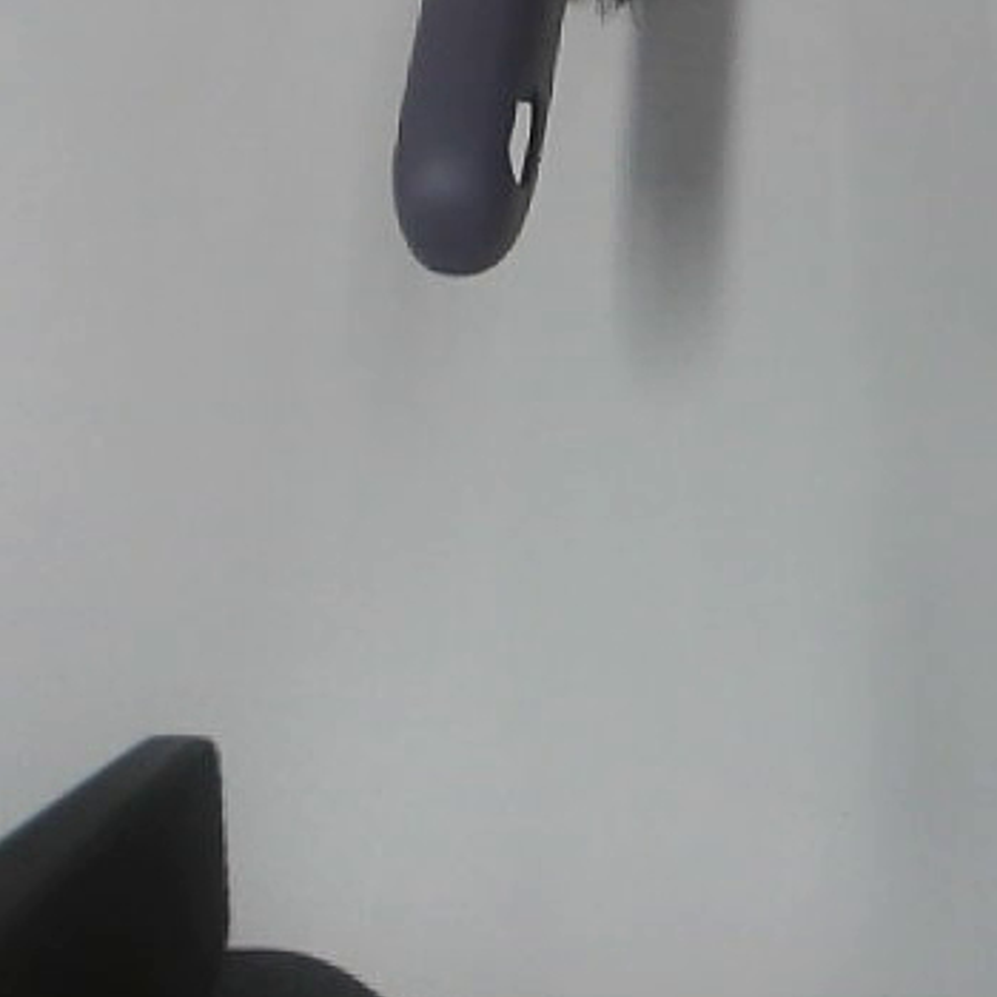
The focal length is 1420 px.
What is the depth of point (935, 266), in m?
0.419
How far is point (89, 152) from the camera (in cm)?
44.1
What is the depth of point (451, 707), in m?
0.401
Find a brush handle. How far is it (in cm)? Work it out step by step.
Location: (491, 18)
Edges: (415, 34), (553, 59)
Apparent span = √((553 − 415)² + (59 − 34)²) = 140 px
Physical span ≈ 2.9 cm
Distance from the camera = focal length × physical span ÷ apparent span = 1420 × 2.9 ÷ 140 = 29.4 cm
